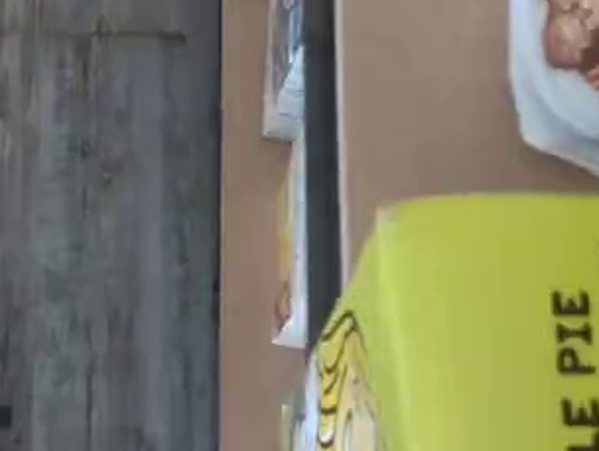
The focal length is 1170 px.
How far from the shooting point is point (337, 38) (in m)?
0.32

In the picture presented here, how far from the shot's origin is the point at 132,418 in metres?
1.00

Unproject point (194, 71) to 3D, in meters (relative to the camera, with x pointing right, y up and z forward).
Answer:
(-0.097, 0.142, 1.094)

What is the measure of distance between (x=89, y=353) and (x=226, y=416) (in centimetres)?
15.0

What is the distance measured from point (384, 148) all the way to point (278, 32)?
25.33 inches

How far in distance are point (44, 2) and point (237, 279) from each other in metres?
0.34

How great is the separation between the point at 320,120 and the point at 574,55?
0.279 ft

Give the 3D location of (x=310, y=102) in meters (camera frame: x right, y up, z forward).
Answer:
(0.003, 0.037, 0.358)

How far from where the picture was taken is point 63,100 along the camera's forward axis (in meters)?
1.07

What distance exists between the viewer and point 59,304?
101.8cm

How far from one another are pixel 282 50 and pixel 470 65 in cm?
59.6

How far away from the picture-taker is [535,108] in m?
0.30

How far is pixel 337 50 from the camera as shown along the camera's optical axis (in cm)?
32.1

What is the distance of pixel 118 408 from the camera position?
99.9 centimetres

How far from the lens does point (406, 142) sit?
31.1 cm

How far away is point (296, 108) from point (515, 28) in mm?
616

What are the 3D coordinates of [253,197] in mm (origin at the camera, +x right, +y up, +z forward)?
(-39, 24, 988)

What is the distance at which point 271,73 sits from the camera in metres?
0.97
